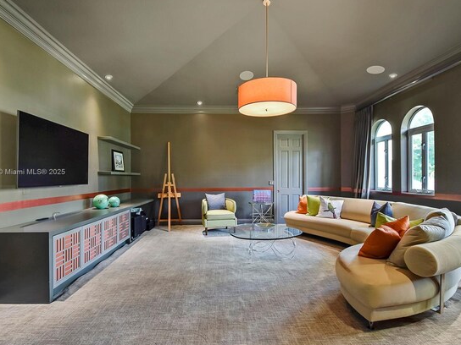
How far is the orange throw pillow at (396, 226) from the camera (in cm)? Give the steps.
Edges: (384, 223), (403, 236)
Physical size ≈ 23.5 cm
Apparent size = √((403 − 384)² + (236 − 223)²) = 23 px
Focal length ≈ 260 px
Depth = focal length × physical size / apparent size = 260 × 23.5 / 23 = 265.7 cm
